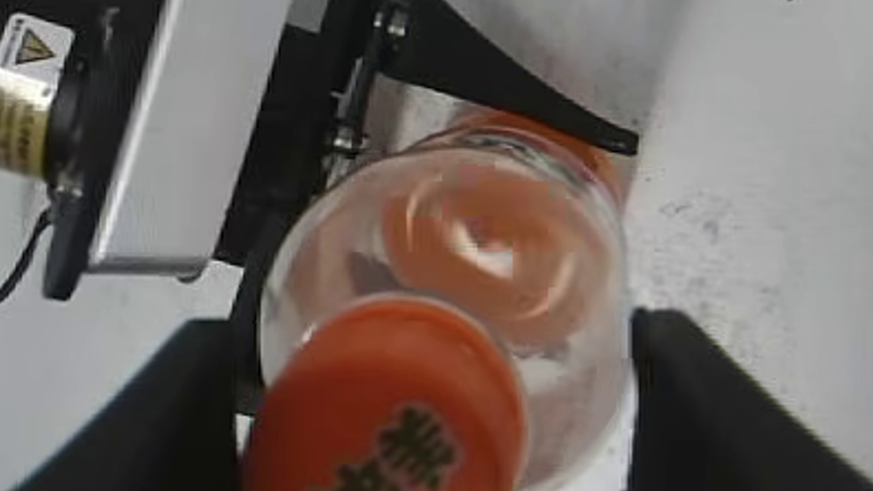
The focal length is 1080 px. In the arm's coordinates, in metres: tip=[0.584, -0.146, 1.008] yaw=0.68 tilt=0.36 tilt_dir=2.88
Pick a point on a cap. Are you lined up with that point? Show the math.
Cap: at (385, 454)
Where the gripper would land: (437, 402)
Gap right in the image ~ -0.005 m
Gap up in the image ~ -0.004 m
Image right, in the arm's axes = (cos(yaw), sin(yaw)) = (cos(0.68), sin(0.68)) = (0.778, 0.629)
Image up, in the arm's axes = (-sin(yaw), cos(yaw)) = (-0.629, 0.778)
Move = gap right * image right + gap up * image up = -0.005 * (0.778, 0.629) + (-0.004) * (-0.629, 0.778) = (-0.001, -0.006) m
Goal = tip + move = (0.584, -0.146) + (-0.001, -0.006) = (0.583, -0.152) m
Distance to move = sqrt((-0.001)**2 + (-0.006)**2) = 0.006 m
Lined up (within 0.02 m)? 0.006 < 0.02, so yes
